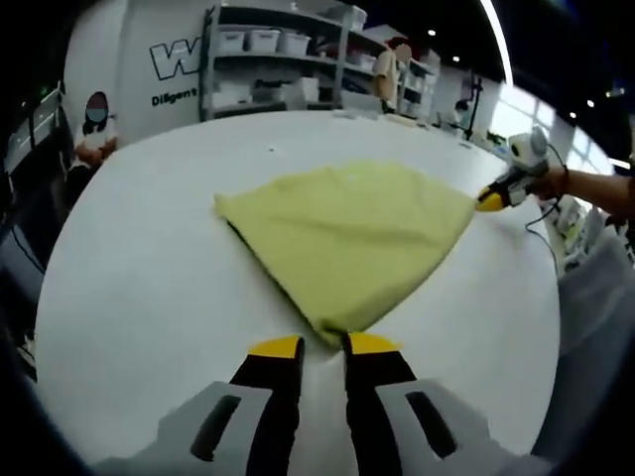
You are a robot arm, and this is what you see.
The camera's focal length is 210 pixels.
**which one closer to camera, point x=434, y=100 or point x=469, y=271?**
Point x=469, y=271

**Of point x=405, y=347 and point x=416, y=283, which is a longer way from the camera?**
Point x=416, y=283

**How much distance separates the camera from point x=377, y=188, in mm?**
Approximately 293 millimetres

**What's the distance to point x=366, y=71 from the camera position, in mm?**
Approximately 2139 millimetres

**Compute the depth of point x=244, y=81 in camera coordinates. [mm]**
Approximately 1889 millimetres

